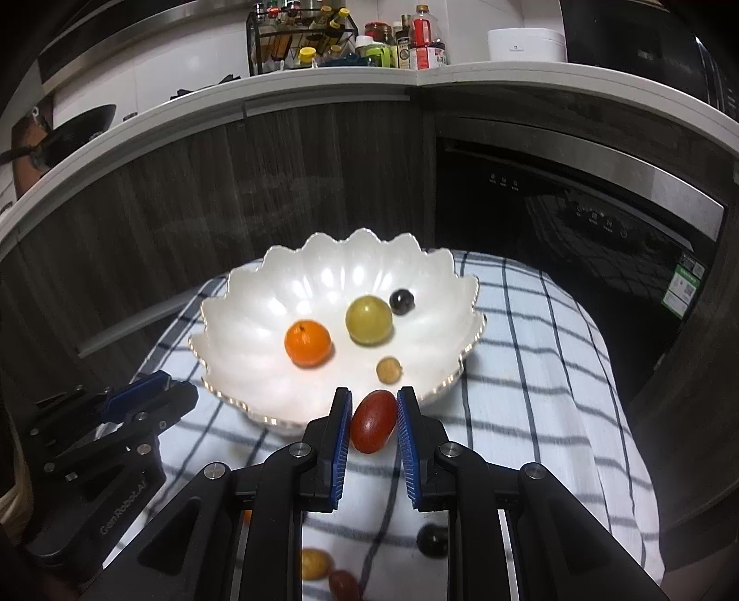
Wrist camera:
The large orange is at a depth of twenty-six centimetres.
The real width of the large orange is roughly five centimetres.
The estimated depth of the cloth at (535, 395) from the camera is twenty-three centimetres.
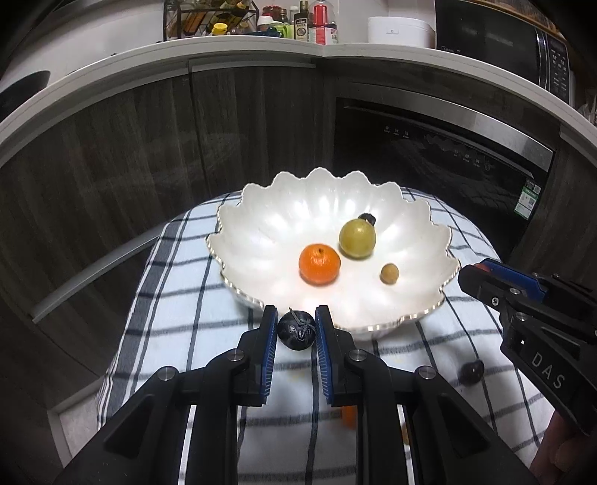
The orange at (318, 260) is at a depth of twenty-four centimetres.
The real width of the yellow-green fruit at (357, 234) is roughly five centimetres.
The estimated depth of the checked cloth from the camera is twenty-three centimetres.
